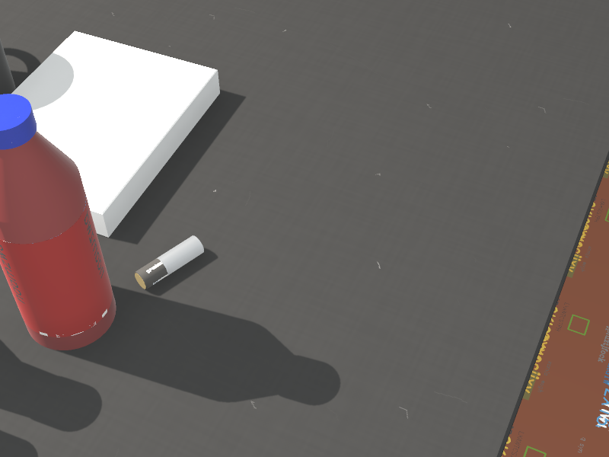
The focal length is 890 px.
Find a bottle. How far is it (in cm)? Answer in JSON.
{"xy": [49, 237], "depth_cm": 50.6}
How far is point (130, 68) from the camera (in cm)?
73.9
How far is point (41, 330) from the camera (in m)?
0.57
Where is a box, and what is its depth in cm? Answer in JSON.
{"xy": [116, 115], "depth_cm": 70.0}
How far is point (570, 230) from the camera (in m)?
0.65
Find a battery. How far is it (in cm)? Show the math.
Position in the image: (169, 262)
Edges: (138, 282), (200, 242)
Apparent span = √((200 − 138)² + (282 − 242)²) = 74 px
Actual span ≈ 5.2 cm
Distance from the camera = focal length × actual span / apparent span = 890 × 5.2 / 74 = 62.5 cm
